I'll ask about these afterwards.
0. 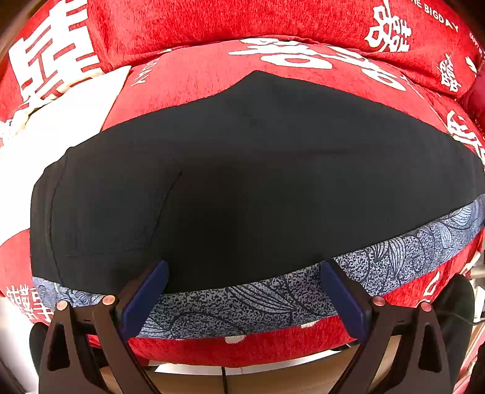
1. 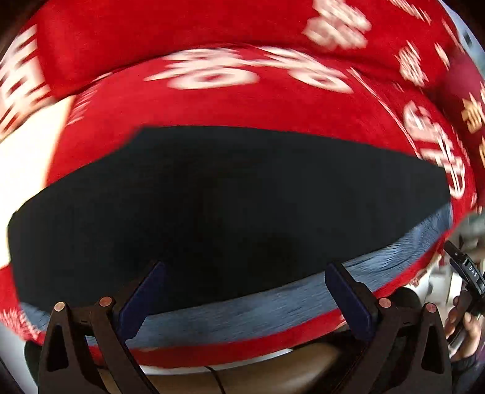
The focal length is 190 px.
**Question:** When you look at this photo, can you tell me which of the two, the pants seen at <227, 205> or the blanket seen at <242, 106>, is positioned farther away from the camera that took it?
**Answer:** the blanket

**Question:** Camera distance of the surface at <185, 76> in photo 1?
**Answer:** 25.0 cm

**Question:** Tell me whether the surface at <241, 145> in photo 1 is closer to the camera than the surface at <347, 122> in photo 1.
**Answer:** yes

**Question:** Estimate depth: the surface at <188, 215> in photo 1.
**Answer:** 15.5 cm

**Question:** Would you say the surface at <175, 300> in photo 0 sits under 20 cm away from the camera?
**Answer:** yes

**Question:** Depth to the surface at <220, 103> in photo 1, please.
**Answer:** 22.1 cm

